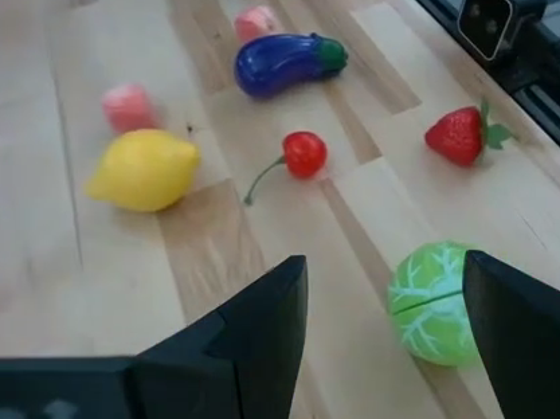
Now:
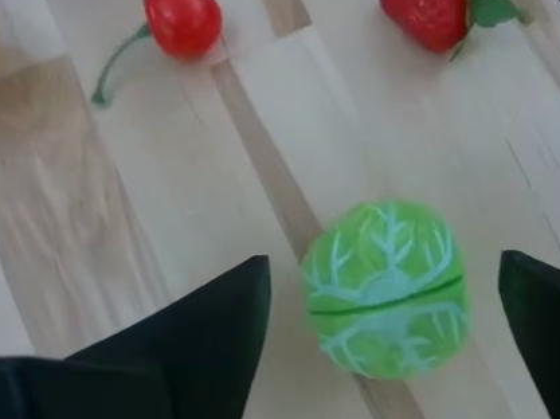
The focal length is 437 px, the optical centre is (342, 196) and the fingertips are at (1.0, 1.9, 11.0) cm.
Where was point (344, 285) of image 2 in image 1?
[417, 287]
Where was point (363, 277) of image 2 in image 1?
[429, 280]
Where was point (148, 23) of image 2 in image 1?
[284, 155]
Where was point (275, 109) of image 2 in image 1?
[361, 205]
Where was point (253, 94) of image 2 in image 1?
[346, 197]
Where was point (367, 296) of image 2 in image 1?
[433, 291]
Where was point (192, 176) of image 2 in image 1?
[306, 246]
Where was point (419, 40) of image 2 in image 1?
[452, 160]
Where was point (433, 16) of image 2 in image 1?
[459, 141]
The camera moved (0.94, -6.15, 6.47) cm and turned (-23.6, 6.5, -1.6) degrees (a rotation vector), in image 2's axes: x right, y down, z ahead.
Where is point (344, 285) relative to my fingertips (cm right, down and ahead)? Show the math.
Same point in image 1: (417, 287)
Lens distortion: small
Corrected for the turn = (417, 287) rotated by (23.6, -6.5, 1.6) degrees = (366, 106)
Shift in y = 106 - 285 = -179 px
Pixels from centre = 106 - 196 = -90 px
Depth = (focal length · move down - pixels from centre · move ahead) / shift = (437 · (-6.15) - (-90) · 6.47) / (-179) = (-2687.55 - (-582.3)) / (-179) = -2105.25 / (-179) = 11.8 cm
Right of the camera = (x - centre x) · depth / focal length = (344 - 342) · 11.8 / 437 = 0.1 cm
Down from the camera = (y - centre y) · depth / focal length = (285 - 196) · 11.8 / 437 = 2.4 cm
From the fingertips = (right, down, depth) - fingertips = (0.1, 2.4, 11.8) - (1.0, 1.9, 11.0) = (-0.9, 0.5, 0.8) cm
Would closing now pinch that exact spot? maybe
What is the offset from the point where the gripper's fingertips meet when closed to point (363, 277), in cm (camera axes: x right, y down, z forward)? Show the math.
Same point in image 1: (429, 280)
Lens distortion: small
Corrected for the turn = (429, 280) rotated by (23.6, -6.5, 1.6) degrees = (378, 99)
Shift in y = 99 - 277 = -178 px
Pixels from centre = 99 - 196 = -97 px
Depth = (focal length · move down - pixels from centre · move ahead) / shift = (437 · (-6.15) - (-97) · 6.47) / (-178) = (-2687.55 - (-627.59)) / (-178) = -2059.96 / (-178) = 11.6 cm
Right of the camera = (x - centre x) · depth / focal length = (363 - 342) · 11.6 / 437 = 0.6 cm
Down from the camera = (y - centre y) · depth / focal length = (277 - 196) · 11.6 / 437 = 2.2 cm
From the fingertips = (right, down, depth) - fingertips = (0.6, 2.2, 11.6) - (1.0, 1.9, 11.0) = (-0.4, 0.3, 0.6) cm
Would closing now pinch that exact spot? maybe
